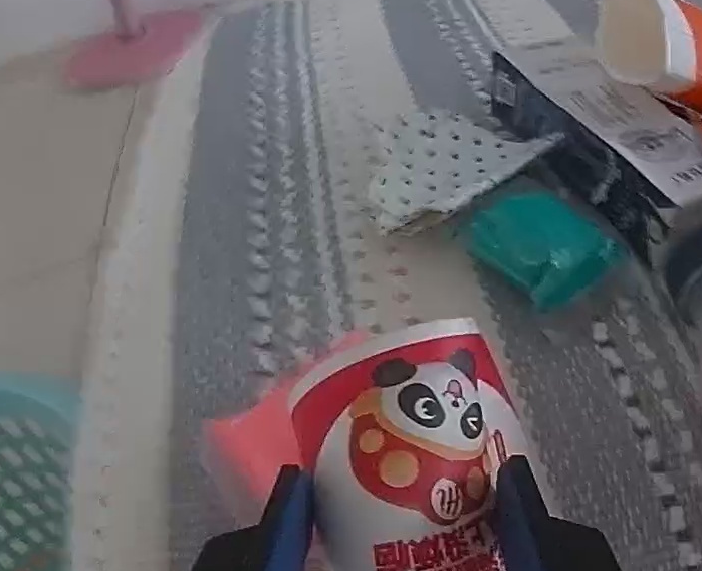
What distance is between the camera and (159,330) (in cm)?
24.5

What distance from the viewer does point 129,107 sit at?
3.880ft

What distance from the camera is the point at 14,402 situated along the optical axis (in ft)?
1.04

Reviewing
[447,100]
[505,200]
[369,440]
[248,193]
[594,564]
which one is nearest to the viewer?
[594,564]

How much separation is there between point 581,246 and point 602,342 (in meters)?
0.04

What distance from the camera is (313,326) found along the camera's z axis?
23.5 cm

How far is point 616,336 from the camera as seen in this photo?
217 mm

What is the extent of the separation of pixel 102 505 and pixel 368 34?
0.33 m

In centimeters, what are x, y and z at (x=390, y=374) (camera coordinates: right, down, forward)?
(0.8, 1.8, 12.4)

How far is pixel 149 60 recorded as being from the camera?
127.0cm

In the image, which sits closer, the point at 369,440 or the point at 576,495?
the point at 369,440

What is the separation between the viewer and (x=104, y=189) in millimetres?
1000

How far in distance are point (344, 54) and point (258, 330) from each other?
21.8 cm

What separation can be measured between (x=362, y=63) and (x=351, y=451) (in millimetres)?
303

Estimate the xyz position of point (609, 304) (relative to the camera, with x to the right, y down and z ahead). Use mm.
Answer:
(101, 6, 227)

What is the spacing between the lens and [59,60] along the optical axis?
4.722 feet

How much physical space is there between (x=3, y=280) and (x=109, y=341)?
791mm

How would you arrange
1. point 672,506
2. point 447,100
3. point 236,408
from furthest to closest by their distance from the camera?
point 447,100 → point 236,408 → point 672,506

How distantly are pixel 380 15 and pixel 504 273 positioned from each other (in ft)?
0.86

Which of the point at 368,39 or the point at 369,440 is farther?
the point at 368,39

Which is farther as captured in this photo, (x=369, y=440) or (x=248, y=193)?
(x=248, y=193)

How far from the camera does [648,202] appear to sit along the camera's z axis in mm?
225

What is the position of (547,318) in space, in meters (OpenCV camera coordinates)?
(0.074, 0.012, 0.226)
